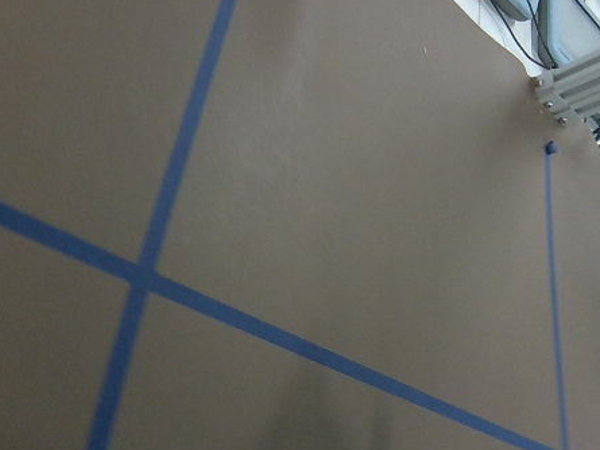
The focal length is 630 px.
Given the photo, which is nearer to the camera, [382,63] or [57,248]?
[57,248]

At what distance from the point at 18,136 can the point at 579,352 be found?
528mm

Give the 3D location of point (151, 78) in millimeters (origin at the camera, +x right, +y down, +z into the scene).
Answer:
(-84, -83, 357)

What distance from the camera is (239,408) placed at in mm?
336

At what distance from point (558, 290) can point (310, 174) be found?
1.063 ft

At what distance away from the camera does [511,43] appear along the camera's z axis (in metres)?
0.93

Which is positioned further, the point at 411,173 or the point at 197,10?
the point at 411,173

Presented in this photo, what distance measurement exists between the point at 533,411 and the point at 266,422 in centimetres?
27.7

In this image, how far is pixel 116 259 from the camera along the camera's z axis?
31.4 centimetres

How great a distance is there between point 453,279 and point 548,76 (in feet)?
1.02

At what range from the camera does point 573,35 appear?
105.1cm

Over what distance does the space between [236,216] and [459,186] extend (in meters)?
0.24

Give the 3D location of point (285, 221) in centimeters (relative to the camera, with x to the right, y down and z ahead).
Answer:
(-0.9, -0.2, 39.5)

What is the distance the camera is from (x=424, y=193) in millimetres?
503

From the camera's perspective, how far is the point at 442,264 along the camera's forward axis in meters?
0.49

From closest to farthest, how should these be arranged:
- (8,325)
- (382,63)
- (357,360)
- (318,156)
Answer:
(8,325)
(357,360)
(318,156)
(382,63)

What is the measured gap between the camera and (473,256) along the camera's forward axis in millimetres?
525

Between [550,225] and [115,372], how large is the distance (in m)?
0.48

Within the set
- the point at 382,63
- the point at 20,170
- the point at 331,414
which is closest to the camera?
the point at 20,170

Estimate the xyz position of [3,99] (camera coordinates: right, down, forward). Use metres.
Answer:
(-0.139, -0.059, 0.298)

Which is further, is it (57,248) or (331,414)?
(331,414)

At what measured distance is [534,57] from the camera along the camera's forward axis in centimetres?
95.4

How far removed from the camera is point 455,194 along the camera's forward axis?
0.53 metres
